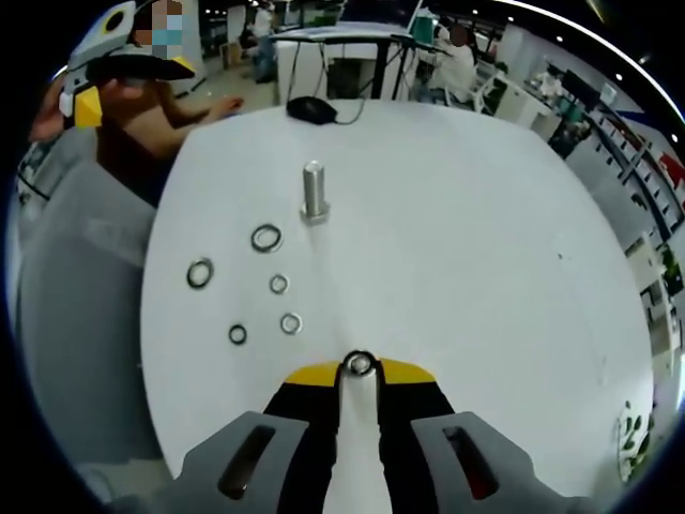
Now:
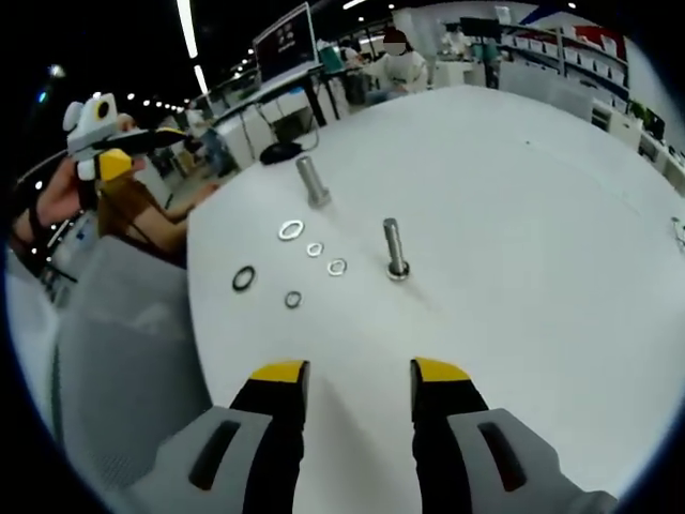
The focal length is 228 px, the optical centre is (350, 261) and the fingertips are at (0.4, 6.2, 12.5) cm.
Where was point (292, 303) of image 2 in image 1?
[235, 339]
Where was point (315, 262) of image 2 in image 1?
[273, 301]
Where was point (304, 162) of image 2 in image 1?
[314, 173]
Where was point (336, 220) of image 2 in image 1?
[320, 254]
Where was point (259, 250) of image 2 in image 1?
[226, 244]
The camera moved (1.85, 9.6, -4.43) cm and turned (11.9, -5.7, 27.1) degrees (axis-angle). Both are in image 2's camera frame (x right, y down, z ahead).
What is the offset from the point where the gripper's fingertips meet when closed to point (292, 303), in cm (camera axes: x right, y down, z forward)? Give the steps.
Same point in image 1: (235, 339)
Lens distortion: too large to triangulate
Depth by eye ≈ 20.2 cm
Right of the camera ≈ -5.4 cm
Down from the camera ≈ 3.9 cm
From the fingertips = (right, down, depth) − fingertips = (-5.4, 3.9, 20.2) − (0.4, 6.2, 12.5) = (-5.8, -2.3, 7.7) cm
Would closing now pinch that exact spot? no
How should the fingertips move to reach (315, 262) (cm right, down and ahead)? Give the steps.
Same point in image 1: (273, 301)
Lens distortion: small
Corrected for the turn = (273, 301) rotated by (-11.9, 5.7, -27.1) degrees = (331, 377)
Disparity in y = 377 − 262 = 115 px
Pixels from centre = 377 − 261 = 116 px
Depth = (focal length × move down − pixels from centre × move ahead) ÷ disparity = (228 × 9.6 − 116 × (-4.43)) ÷ 115 = (2188.8 − (-513.88)) ÷ 115 = 2702.68 ÷ 115 = 23.5 cm
Right of the camera = (x − centre x) × depth ÷ focal length = (315 − 350) × 23.5 ÷ 228 = -3.6 cm
Down from the camera = (y − centre y) × depth ÷ focal length = (262 − 261) × 23.5 ÷ 228 = 0.1 cm
From the fingertips = (right, down, depth) − fingertips = (-3.6, 0.1, 23.5) − (0.4, 6.2, 12.5) = (-4.0, -6.1, 11.0) cm
Would closing now pinch that exact spot? no
